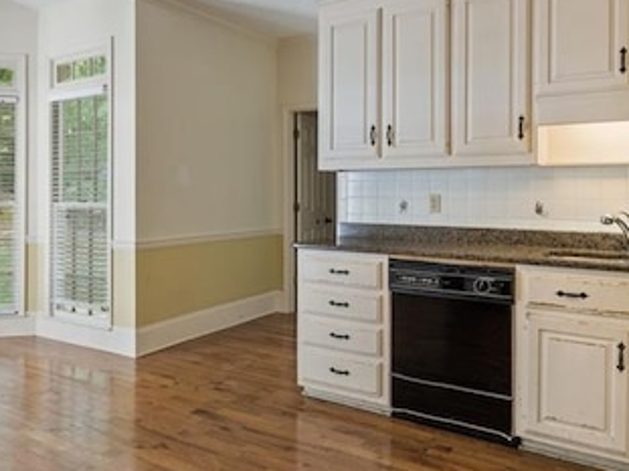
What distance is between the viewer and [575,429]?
2789 mm

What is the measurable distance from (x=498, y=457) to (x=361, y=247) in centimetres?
126

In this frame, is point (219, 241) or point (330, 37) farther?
point (219, 241)

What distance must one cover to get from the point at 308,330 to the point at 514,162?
5.05ft

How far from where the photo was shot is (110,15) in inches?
175

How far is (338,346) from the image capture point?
3460mm

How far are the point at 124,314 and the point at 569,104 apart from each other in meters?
3.47

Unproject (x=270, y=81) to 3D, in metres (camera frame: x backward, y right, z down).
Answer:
(-5.89, -0.48, -1.63)

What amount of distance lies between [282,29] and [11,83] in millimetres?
2589

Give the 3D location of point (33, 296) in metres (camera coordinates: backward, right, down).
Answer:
(-5.08, -2.56, 0.54)

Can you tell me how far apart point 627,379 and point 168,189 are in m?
3.47

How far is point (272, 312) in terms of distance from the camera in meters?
6.08

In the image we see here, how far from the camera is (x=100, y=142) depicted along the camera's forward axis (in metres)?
4.60

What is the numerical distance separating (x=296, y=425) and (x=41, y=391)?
172 cm

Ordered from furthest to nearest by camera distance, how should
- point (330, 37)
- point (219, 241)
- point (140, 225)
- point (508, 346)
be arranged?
point (219, 241)
point (140, 225)
point (330, 37)
point (508, 346)

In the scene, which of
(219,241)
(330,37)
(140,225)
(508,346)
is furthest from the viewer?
(219,241)

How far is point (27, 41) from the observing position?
4.88m

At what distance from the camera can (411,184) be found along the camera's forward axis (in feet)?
12.3

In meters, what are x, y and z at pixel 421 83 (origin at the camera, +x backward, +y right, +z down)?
(-3.32, 0.61, -0.89)

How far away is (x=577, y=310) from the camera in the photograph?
2.75 m

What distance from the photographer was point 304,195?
6199mm

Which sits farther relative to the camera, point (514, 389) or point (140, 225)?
point (140, 225)

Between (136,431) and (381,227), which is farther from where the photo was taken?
(381,227)
